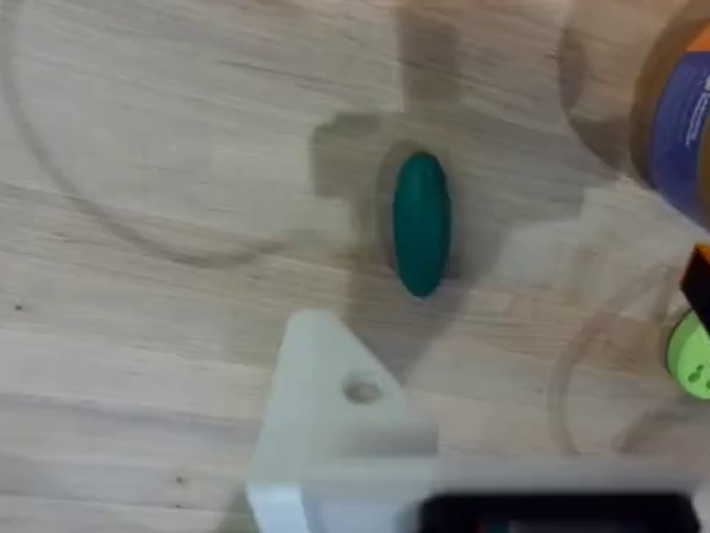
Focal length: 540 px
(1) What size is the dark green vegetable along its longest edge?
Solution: It's 0.086 meters long.
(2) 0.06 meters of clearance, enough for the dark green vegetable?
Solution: Yes.
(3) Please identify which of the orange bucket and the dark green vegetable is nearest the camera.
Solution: The nearer one is the orange bucket.
